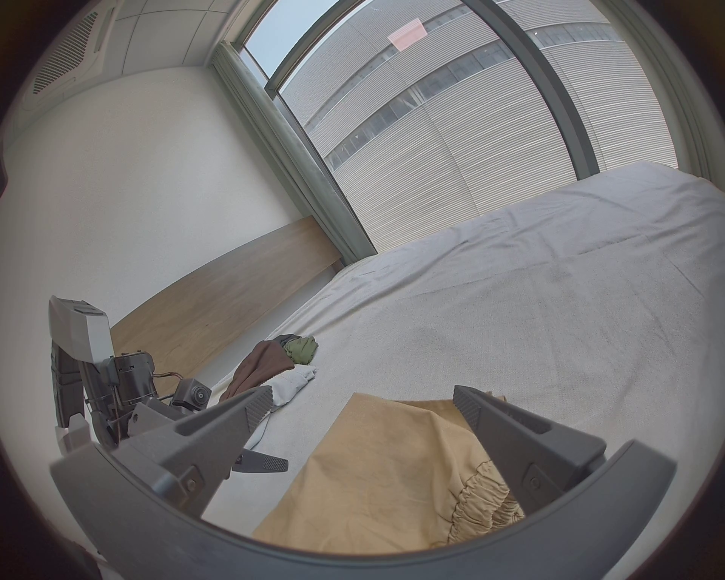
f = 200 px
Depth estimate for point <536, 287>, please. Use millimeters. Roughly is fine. 263mm
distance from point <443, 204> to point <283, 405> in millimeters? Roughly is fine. 1182mm
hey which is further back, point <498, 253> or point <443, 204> point <443, 204>
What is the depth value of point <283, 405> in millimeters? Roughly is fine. 375mm
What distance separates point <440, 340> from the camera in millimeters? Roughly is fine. 306mm
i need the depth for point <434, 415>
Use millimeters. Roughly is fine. 161mm
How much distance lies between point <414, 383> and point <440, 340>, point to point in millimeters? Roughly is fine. 88mm
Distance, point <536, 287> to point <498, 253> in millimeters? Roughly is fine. 194mm
